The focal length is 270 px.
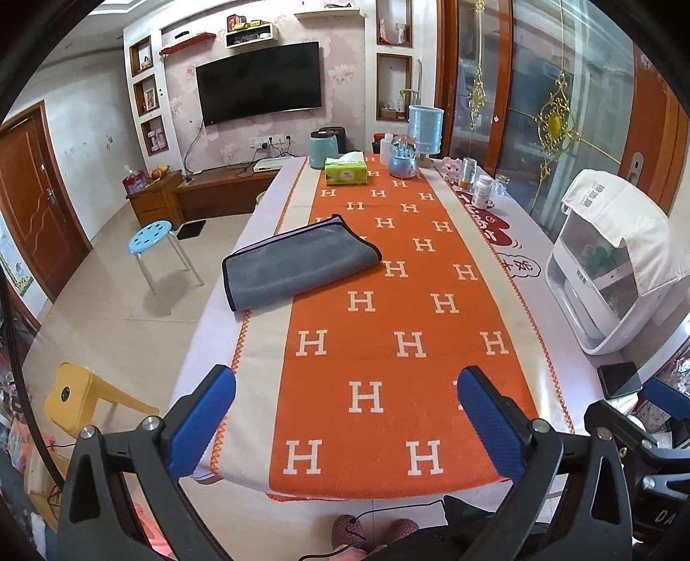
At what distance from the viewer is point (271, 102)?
5.926 feet

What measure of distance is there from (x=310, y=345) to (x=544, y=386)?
39.3 cm

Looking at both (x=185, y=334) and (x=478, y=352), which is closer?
(x=478, y=352)

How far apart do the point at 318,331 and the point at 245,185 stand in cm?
206.6

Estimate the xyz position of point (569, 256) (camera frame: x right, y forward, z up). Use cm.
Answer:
(44.9, 38.1, 7.1)

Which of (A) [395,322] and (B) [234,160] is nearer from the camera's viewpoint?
(A) [395,322]

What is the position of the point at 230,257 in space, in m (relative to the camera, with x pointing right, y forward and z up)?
(-0.246, 0.539, 0.075)

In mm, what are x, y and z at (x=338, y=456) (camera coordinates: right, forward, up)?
(-6, 281, -202)

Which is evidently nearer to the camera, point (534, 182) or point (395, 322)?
point (395, 322)

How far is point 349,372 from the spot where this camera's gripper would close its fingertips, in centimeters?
25.0

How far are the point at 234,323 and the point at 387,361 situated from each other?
0.26 metres

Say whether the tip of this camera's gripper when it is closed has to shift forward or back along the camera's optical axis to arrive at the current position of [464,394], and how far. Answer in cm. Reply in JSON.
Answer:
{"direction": "back", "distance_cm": 3.0}

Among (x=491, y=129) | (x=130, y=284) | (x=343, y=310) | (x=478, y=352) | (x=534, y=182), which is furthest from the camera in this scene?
(x=130, y=284)

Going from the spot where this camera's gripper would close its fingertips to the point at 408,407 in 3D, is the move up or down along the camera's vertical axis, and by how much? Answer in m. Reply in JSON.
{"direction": "down", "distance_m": 0.120}

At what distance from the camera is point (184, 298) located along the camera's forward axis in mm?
1531

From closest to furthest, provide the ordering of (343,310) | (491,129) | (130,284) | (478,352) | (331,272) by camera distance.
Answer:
(478,352), (343,310), (331,272), (491,129), (130,284)

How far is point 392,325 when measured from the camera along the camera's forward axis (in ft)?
1.40

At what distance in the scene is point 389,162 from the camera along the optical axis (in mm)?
856

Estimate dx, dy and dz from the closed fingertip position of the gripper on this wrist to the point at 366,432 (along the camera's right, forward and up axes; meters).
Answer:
(0.031, 0.173, -0.144)

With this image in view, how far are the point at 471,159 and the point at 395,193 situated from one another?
0.31m

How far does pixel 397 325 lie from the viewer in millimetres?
423

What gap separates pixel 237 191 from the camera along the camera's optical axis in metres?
2.09

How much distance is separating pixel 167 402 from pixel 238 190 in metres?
1.78

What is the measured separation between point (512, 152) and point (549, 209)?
0.885 feet

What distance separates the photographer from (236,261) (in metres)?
0.53

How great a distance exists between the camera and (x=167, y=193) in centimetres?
193.3

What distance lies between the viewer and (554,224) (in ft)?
2.50
